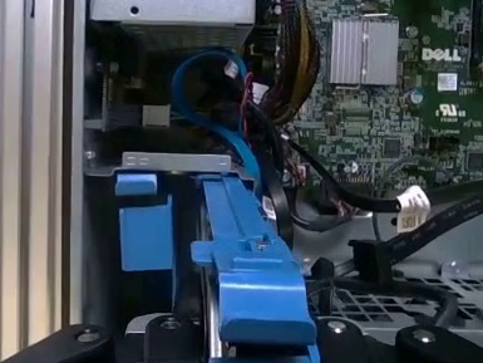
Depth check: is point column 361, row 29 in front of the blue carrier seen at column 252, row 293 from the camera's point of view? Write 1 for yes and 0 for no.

0

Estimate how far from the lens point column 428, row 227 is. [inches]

7.6 inches.

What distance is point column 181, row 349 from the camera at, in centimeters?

10.4 centimeters.

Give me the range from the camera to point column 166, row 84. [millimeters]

267 millimeters.

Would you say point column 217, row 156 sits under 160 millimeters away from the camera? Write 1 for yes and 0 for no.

0

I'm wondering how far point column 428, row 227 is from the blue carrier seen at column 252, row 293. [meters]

0.109 meters.

